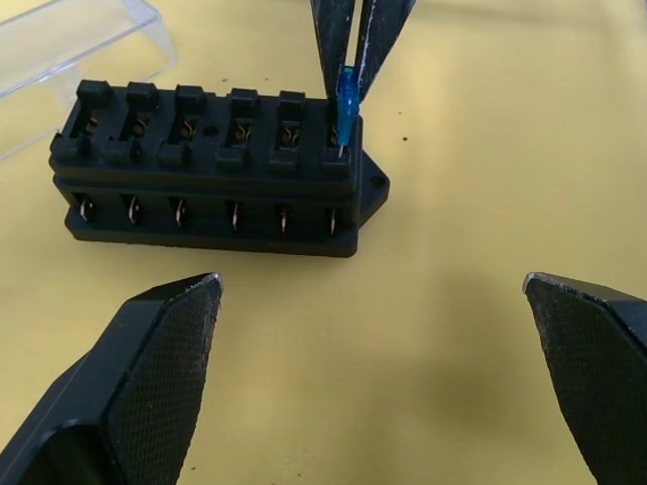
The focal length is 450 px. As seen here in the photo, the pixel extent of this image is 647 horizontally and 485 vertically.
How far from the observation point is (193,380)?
0.082 metres

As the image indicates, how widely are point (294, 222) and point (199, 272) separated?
3.3cm

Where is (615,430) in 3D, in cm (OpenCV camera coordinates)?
(4.6, 3.0, 6.9)

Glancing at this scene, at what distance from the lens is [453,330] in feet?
0.408

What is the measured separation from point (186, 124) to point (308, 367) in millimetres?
79

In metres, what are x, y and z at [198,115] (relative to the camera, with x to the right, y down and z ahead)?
(-0.037, -0.038, 0.134)

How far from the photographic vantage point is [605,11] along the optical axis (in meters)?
0.212

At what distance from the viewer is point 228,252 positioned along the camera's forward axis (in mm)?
142

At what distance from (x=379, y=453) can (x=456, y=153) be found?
0.345 feet

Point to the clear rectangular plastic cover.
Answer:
[47, 66]

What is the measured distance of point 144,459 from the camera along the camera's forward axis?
0.207 feet

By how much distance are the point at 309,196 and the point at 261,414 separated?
5.9cm

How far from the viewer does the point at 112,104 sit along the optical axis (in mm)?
134

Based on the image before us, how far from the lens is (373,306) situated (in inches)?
5.14

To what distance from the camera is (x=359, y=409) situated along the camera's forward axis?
11.4 centimetres

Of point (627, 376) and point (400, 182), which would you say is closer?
point (627, 376)

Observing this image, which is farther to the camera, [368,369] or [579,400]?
[368,369]

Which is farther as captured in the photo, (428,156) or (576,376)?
(428,156)
